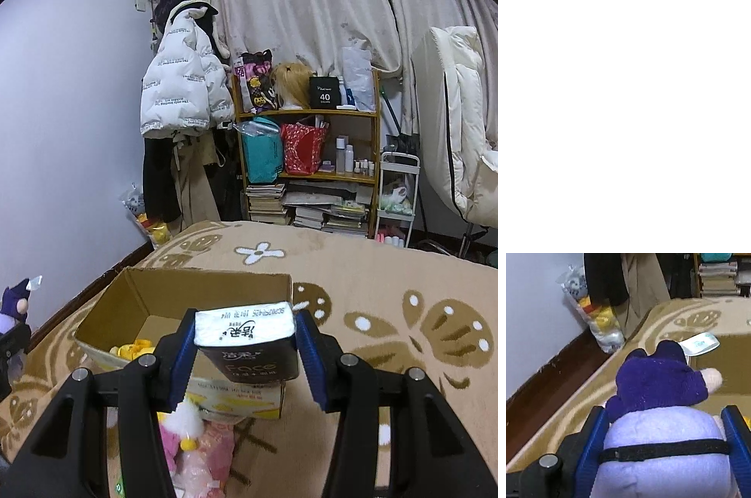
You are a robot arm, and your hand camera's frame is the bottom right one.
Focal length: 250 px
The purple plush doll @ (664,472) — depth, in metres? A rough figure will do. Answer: About 0.09 m from the camera.
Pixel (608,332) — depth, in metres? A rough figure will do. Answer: About 1.28 m from the camera.
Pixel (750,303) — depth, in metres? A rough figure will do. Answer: About 0.58 m from the camera.
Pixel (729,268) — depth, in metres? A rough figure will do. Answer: About 1.05 m from the camera.
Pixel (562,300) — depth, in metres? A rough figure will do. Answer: About 1.23 m from the camera.
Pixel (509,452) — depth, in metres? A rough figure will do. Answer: About 1.00 m from the camera.
